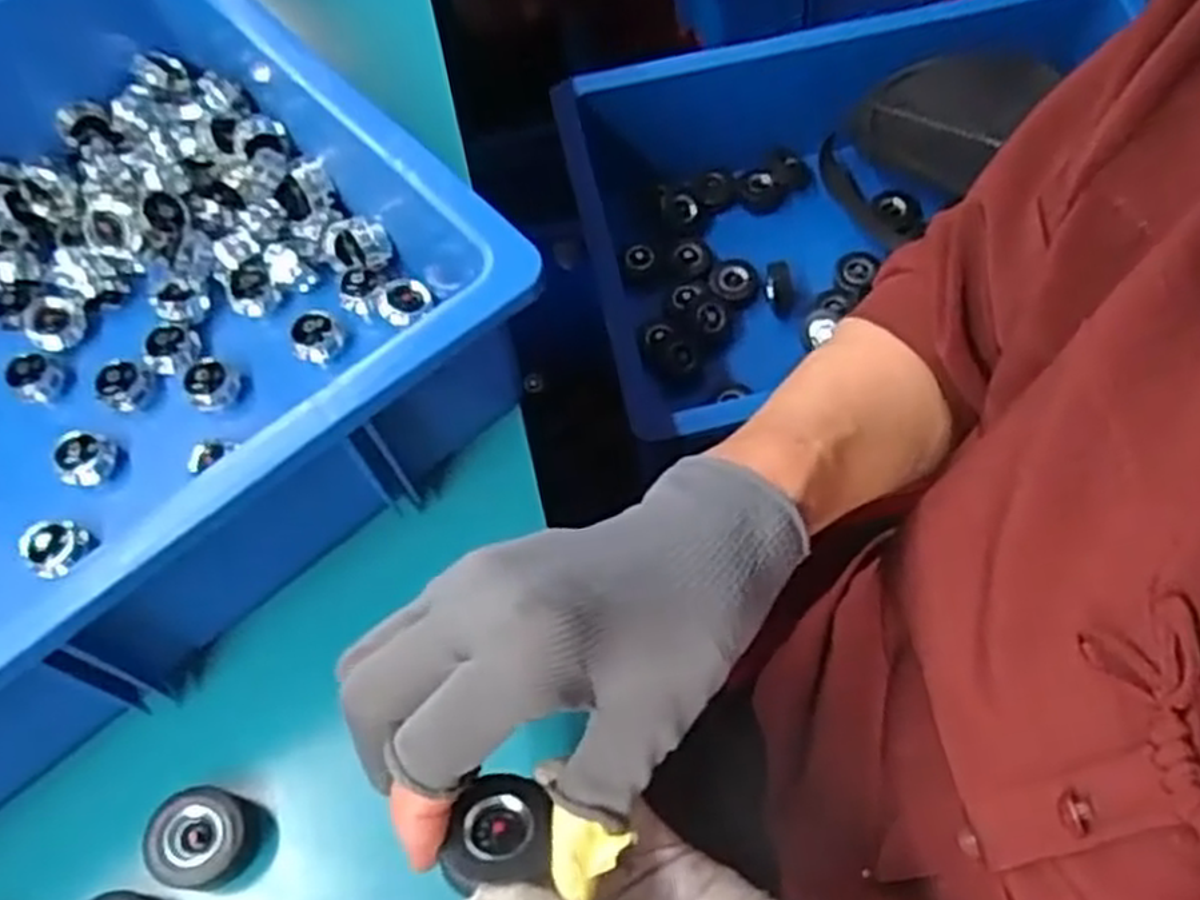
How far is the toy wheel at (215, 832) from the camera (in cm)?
38.4
